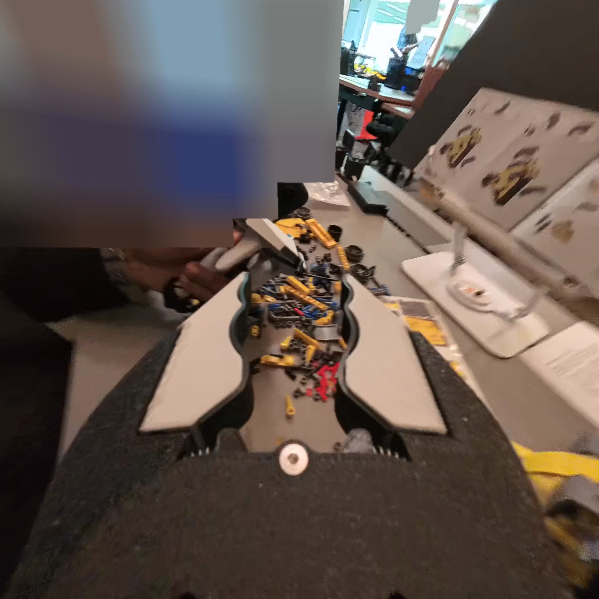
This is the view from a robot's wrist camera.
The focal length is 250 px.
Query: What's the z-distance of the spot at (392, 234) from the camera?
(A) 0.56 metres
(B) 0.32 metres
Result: (A) 0.56 metres
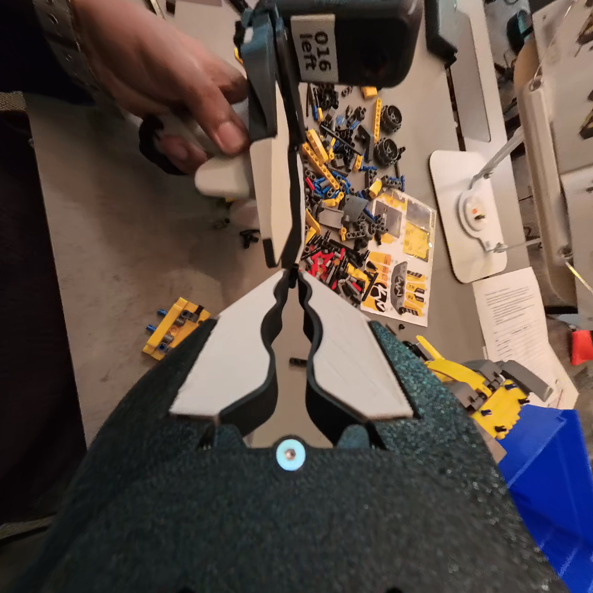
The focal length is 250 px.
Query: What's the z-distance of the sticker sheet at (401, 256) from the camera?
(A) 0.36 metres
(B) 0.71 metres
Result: (A) 0.36 metres
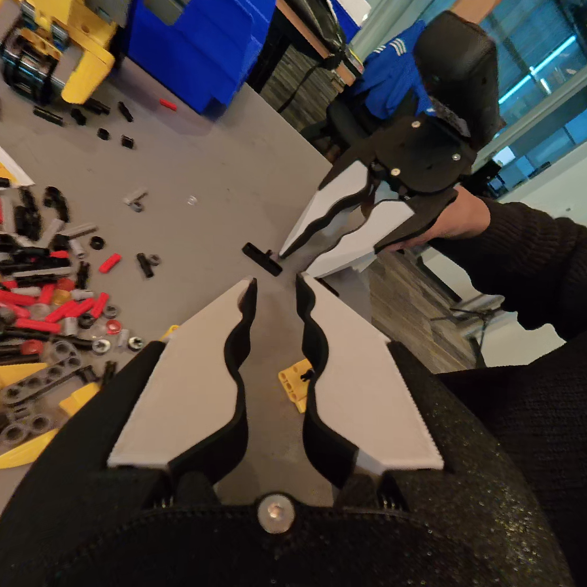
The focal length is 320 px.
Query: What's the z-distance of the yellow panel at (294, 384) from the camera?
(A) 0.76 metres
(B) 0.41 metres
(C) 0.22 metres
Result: (C) 0.22 metres
